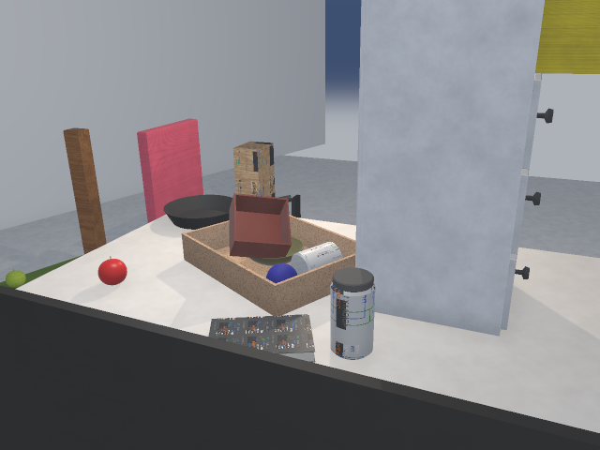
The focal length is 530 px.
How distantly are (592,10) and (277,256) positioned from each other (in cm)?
81.1

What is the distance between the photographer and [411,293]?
3.526 feet

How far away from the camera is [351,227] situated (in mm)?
1604

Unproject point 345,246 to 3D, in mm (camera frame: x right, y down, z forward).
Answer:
(115, 53, 1330)

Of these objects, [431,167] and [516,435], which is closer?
[516,435]

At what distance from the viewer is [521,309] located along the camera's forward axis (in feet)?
3.682

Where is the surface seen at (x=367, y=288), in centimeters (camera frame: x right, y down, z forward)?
(11.8, 11.0, 91.8)

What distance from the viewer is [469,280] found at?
1016 mm

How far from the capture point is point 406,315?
1095mm

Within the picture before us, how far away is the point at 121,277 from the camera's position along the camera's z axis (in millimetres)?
1245

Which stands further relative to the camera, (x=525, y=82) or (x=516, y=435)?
(x=525, y=82)

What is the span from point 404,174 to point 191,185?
173.7 cm

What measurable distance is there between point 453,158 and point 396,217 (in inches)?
6.31

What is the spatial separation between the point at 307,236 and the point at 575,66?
2.573 ft

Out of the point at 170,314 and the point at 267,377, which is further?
the point at 170,314

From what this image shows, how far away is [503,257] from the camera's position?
974mm

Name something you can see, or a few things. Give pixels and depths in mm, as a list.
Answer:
- jar [352, 313]: 922 mm
- pan [201, 210]: 1764 mm
- can [315, 257]: 1230 mm
- bin [259, 226]: 1342 mm

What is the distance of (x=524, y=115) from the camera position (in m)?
0.882
